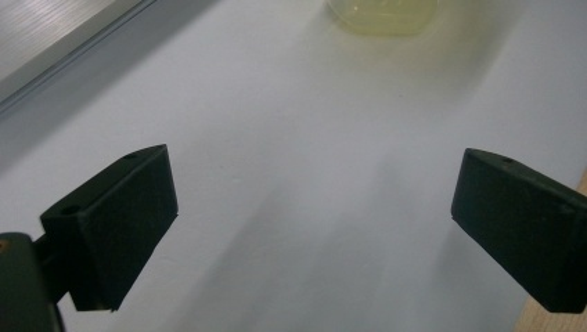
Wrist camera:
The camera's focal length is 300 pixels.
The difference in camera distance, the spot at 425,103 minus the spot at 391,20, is -3.1 cm.
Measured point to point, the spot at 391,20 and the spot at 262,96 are 9.6 cm apart.
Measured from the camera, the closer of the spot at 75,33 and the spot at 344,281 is the spot at 344,281.
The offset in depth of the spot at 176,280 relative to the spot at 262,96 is -4.3 cm.
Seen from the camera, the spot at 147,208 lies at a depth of 8.0 cm.
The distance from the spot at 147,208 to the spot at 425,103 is 13.8 cm.
